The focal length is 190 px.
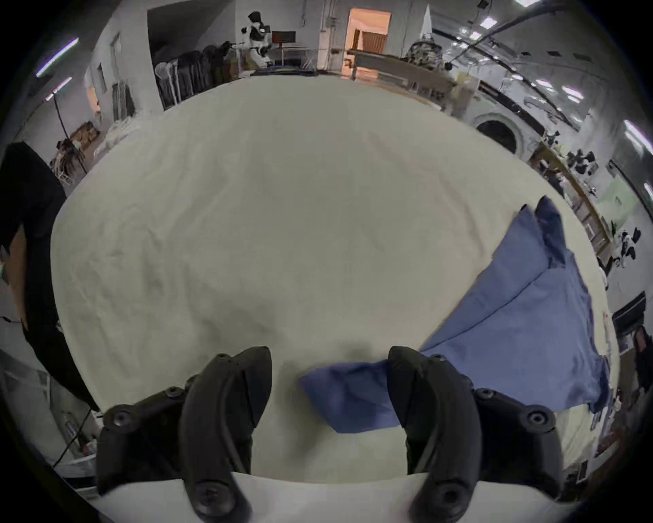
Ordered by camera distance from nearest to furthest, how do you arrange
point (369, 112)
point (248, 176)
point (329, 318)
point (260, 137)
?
point (329, 318) < point (248, 176) < point (260, 137) < point (369, 112)

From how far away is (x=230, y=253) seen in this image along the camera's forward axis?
15.8 cm

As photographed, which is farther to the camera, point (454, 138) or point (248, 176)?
point (454, 138)

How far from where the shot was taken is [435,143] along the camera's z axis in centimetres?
30.8

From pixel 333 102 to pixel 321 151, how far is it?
25.0 centimetres

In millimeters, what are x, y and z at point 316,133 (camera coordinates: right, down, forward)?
(-15, -194, 251)

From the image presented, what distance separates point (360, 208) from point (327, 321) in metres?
0.12

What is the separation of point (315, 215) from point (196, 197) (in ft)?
0.45

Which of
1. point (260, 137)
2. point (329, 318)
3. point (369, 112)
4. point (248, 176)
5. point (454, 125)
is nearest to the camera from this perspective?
point (329, 318)

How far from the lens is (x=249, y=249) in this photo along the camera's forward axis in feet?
0.53

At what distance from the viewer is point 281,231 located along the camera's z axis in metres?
0.17

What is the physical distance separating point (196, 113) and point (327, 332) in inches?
20.89

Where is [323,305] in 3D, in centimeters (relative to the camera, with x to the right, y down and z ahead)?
(-0.3, 3.5, 15.5)

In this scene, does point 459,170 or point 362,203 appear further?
point 459,170

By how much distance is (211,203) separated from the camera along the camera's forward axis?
0.569 feet

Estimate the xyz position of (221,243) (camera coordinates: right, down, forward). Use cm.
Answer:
(-9.6, -1.7, 16.1)

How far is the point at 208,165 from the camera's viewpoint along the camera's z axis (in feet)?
0.66

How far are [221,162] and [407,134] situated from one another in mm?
326

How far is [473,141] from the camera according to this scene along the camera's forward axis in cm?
40.2

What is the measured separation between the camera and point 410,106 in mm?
455

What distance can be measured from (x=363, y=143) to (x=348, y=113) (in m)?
0.13

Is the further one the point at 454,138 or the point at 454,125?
the point at 454,125

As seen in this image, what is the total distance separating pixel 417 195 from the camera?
21.8cm
